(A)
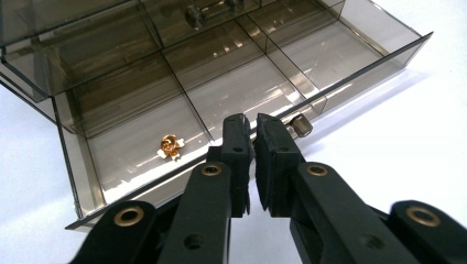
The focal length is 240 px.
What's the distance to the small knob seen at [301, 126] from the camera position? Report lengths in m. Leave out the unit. 0.135
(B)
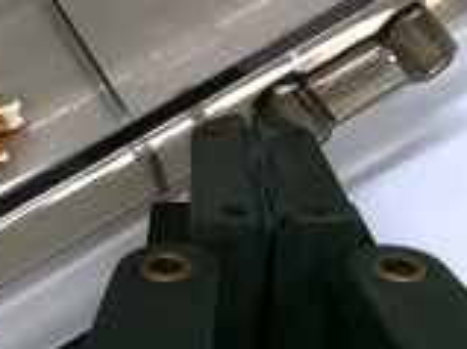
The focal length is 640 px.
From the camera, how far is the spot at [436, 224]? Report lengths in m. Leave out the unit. 0.114
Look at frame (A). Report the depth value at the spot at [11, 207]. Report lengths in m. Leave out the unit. 0.143
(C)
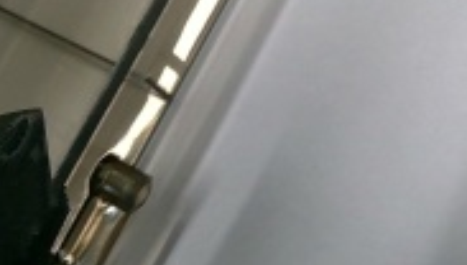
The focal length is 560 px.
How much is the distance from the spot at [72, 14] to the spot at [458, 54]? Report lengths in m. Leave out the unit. 0.103
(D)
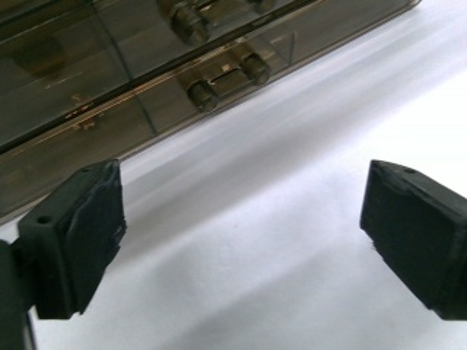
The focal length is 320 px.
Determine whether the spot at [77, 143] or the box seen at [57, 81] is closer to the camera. box seen at [57, 81]
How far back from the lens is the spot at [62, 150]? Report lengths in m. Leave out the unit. 0.115
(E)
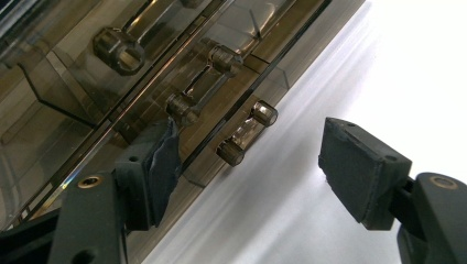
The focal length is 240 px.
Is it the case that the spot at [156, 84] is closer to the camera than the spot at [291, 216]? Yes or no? yes
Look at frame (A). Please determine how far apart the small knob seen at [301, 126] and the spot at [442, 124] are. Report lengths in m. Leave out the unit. 0.094
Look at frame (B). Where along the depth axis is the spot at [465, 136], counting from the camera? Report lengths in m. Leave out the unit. 0.120
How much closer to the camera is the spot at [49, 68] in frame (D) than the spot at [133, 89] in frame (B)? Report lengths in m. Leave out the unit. 0.036
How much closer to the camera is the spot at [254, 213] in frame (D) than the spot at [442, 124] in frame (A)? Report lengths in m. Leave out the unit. 0.025
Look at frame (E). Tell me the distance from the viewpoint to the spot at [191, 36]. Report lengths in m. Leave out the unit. 0.083
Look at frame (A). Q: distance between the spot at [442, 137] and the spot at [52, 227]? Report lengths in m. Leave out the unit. 0.237
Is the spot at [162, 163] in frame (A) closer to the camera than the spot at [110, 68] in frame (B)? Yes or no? no
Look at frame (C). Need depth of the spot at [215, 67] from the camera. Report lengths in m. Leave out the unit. 0.143
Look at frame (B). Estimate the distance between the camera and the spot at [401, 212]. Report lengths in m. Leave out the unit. 0.115
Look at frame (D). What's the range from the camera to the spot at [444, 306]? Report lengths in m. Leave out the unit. 0.071
